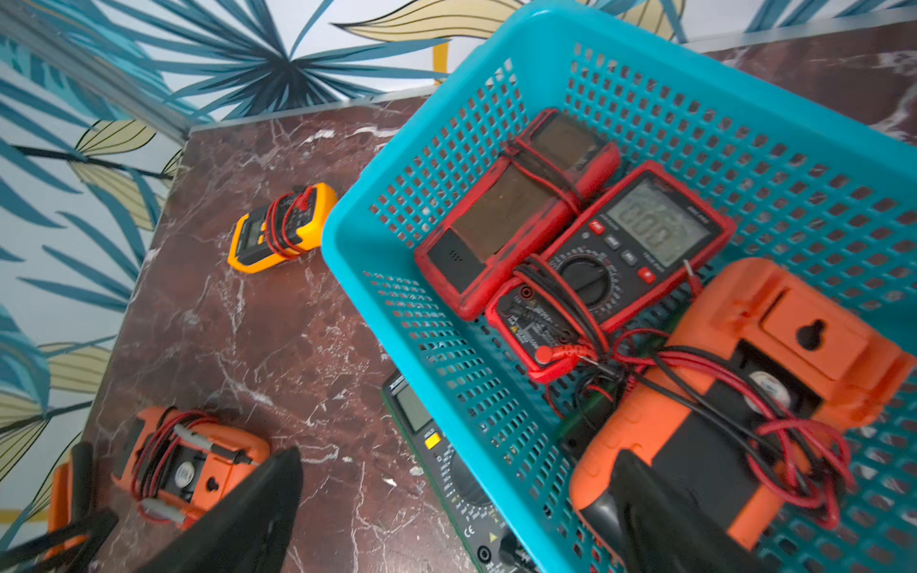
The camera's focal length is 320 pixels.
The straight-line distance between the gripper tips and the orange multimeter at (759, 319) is 18.4 cm.
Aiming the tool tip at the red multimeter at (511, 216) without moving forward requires 5.0 cm right and 1.1 cm up.
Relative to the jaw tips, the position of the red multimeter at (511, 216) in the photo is higher.
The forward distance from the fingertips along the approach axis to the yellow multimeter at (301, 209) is 28.6 cm.
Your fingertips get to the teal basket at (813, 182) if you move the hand 20.8 cm right, 5.3 cm up and 12.9 cm forward.
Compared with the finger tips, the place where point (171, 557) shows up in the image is lower.
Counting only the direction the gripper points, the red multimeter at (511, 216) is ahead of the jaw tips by 21.2 cm.
